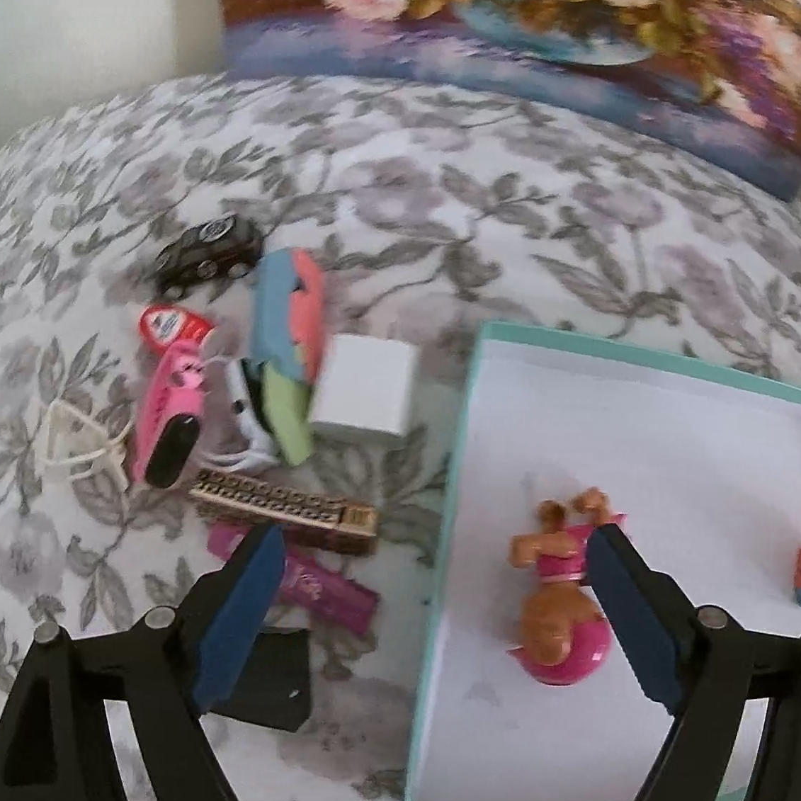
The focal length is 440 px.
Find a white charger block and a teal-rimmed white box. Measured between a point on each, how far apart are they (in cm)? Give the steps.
White charger block: at (361, 400), depth ≈ 17.7 cm
Teal-rimmed white box: at (581, 355), depth ≈ 19.7 cm
Gap across the image ≈ 10.3 cm
Depth gap = 19.7 - 17.7 = 2.0 cm
Total distance = sqrt(gap across the image^2 + depth gap^2) = sqrt(10.3^2 + 2.0^2) = 10.5 cm
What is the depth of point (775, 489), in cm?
19.2
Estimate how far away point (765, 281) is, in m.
0.25
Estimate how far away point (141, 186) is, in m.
0.26
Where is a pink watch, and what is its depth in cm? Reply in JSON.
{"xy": [168, 425], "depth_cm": 15.4}
